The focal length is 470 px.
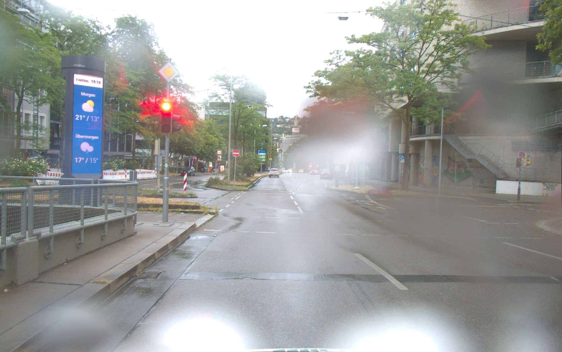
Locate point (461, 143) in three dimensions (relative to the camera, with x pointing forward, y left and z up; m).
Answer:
(42.82, -15.90, 2.52)

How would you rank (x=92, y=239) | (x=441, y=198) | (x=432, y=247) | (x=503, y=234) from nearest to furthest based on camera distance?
(x=92, y=239) < (x=432, y=247) < (x=503, y=234) < (x=441, y=198)

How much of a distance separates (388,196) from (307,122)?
11847 millimetres

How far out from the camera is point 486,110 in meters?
52.0

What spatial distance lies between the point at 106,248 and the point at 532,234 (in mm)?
11184

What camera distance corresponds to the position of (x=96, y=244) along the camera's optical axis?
316 inches

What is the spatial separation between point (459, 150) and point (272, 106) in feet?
60.8

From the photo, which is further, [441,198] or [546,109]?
[546,109]

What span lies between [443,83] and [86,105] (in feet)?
94.5

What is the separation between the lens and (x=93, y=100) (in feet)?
54.8

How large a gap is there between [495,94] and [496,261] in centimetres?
3840

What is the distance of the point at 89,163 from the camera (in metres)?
16.7

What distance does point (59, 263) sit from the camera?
6.65m

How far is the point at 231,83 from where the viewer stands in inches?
1745

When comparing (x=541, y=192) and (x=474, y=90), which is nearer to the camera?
(x=541, y=192)

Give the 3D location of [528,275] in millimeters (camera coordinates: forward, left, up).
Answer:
(7435, -3820, -1532)

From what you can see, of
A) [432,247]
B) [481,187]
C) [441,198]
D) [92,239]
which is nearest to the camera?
[92,239]

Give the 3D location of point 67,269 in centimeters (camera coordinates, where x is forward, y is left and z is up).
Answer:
(658, 304, -127)

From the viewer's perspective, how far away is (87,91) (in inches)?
647

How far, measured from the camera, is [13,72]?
93.8 feet

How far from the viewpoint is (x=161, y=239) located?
386 inches

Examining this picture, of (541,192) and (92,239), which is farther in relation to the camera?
(541,192)

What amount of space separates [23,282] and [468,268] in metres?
6.70
